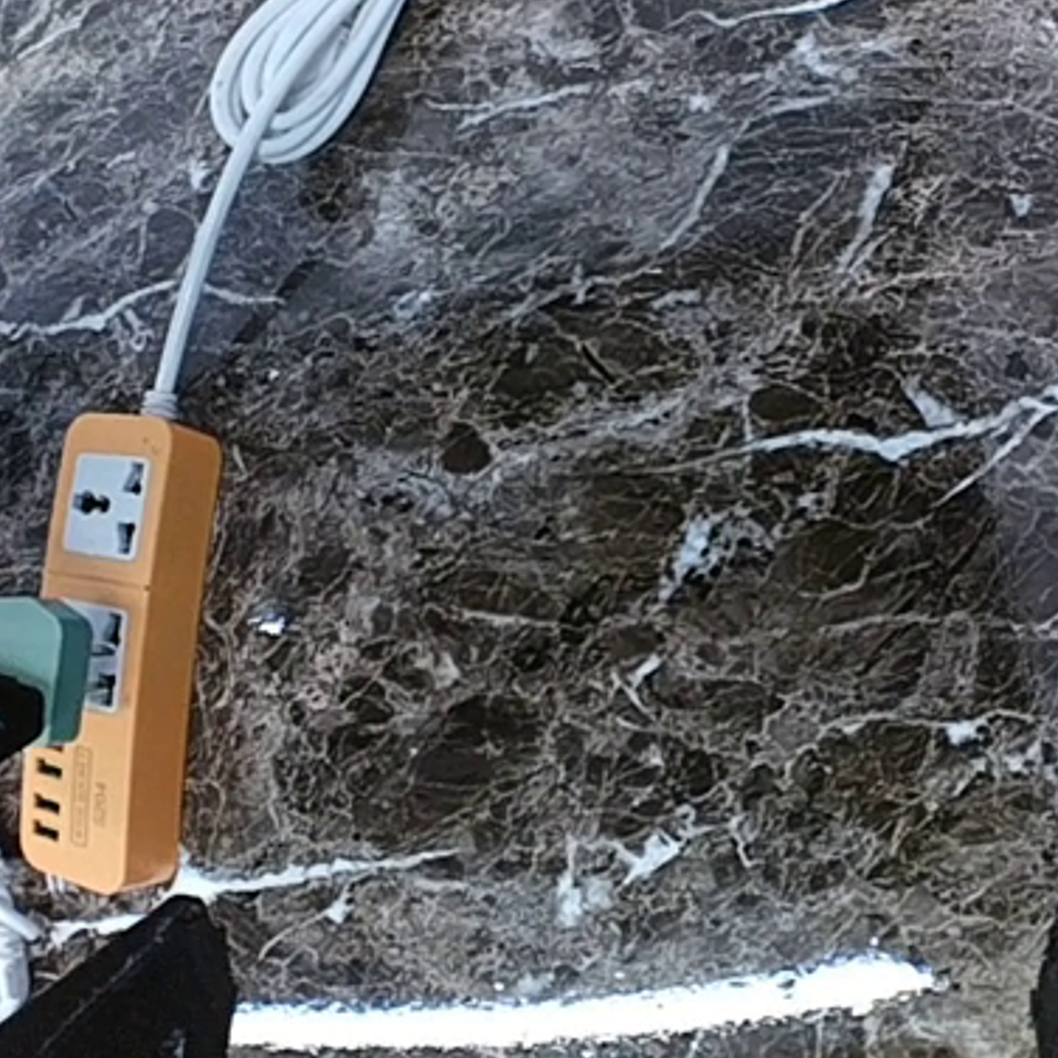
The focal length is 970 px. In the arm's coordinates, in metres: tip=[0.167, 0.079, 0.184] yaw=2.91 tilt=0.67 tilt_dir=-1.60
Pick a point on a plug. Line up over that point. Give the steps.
Plug: at (9, 640)
Where the gripper would land: (737, 789)
Gap right in the image ≈ -0.196 m
Gap up in the image ≈ 0.036 m
Image right, in the arm's axes = (cos(yaw), sin(yaw)) = (cos(2.91), sin(2.91)) = (-0.973, 0.230)
Image up, in the arm's axes = (-sin(yaw), cos(yaw)) = (-0.230, -0.973)
Move = gap right * image right + gap up * image up = -0.196 * (-0.973, 0.230) + 0.036 * (-0.230, -0.973) = (0.182, -0.080) m
New position = tip + move = (0.167, 0.079) + (0.182, -0.080) = (0.349, -0.001) m
Length of the move = sqrt(0.182^2 + (-0.080)^2) = 0.199 m
Lined up before the move (within 0.02 m)? 0.199 >= 0.02, so no
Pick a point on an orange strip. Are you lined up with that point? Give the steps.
Orange strip: at (139, 612)
Where the gripper would land: (737, 789)
Gap right in the image ≈ -0.184 m
Gap up in the image ≈ 0.048 m
Image right, in the arm's axes = (cos(yaw), sin(yaw)) = (cos(2.91), sin(2.91)) = (-0.973, 0.230)
Image up, in the arm's axes = (-sin(yaw), cos(yaw)) = (-0.230, -0.973)
Move = gap right * image right + gap up * image up = -0.184 * (-0.973, 0.230) + 0.048 * (-0.230, -0.973) = (0.168, -0.089) m
New position = tip + move = (0.167, 0.079) + (0.168, -0.089) = (0.335, -0.010) m
Length of the move = sqrt(0.168^2 + (-0.089)^2) = 0.190 m
Lined up (within 0.02 m)? 0.190 >= 0.02, so no
